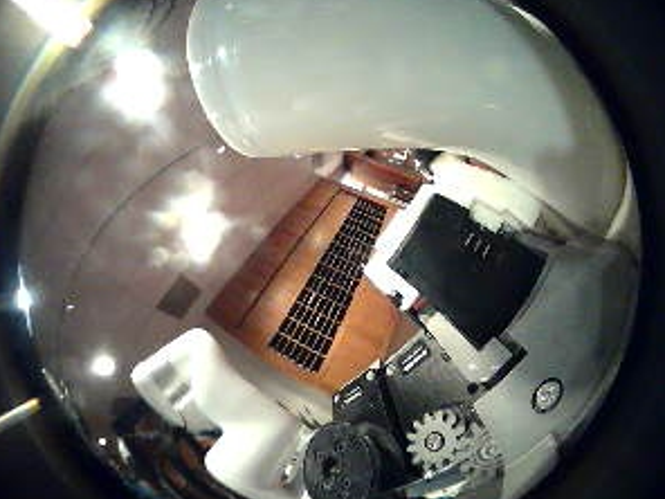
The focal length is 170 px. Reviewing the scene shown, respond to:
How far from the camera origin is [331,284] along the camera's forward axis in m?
3.193

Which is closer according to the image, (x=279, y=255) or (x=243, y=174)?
(x=243, y=174)

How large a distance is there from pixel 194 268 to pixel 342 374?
2.866 meters

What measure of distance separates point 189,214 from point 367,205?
146.66 inches

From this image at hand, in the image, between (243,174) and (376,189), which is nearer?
(243,174)

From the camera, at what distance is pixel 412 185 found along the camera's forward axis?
14.020ft

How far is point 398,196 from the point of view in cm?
427.8

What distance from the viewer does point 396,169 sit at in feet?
14.238

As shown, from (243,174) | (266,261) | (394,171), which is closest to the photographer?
(243,174)

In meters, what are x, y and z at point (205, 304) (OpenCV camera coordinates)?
(-2.324, 1.012, 2.594)

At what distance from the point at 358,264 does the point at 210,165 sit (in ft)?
9.891

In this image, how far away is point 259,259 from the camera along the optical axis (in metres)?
3.246

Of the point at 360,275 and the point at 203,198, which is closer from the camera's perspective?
the point at 203,198

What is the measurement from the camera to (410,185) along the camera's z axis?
4.313 m

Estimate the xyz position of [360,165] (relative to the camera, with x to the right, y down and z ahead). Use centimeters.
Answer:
(85.4, -255.5, 484.0)

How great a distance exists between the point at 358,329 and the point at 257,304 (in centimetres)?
184.0

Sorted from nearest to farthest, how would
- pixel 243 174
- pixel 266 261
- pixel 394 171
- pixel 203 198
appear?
1. pixel 203 198
2. pixel 243 174
3. pixel 266 261
4. pixel 394 171

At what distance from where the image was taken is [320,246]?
3523mm

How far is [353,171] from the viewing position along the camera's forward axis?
195.33 inches

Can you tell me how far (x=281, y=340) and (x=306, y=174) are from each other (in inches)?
137.48

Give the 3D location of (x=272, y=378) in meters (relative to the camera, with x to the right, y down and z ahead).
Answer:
(-0.921, 2.014, 2.174)

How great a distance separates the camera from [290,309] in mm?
2872

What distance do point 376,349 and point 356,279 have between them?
1.335 metres
